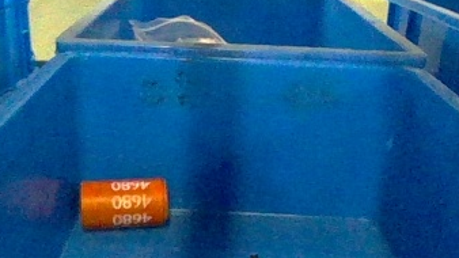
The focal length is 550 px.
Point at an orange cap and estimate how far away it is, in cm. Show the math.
Position in the image: (125, 201)
Opposite edges: (81, 206), (169, 202)
Apparent size = sqrt((169 - 81)^2 + (206 - 202)^2) = 88 px
Physical size: about 8.0 cm
Distance = focal length * physical size / apparent size = 550 * 8.0 / 88 = 50.0 cm
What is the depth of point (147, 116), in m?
0.508
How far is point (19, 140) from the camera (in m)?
0.357
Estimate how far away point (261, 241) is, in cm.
50.3
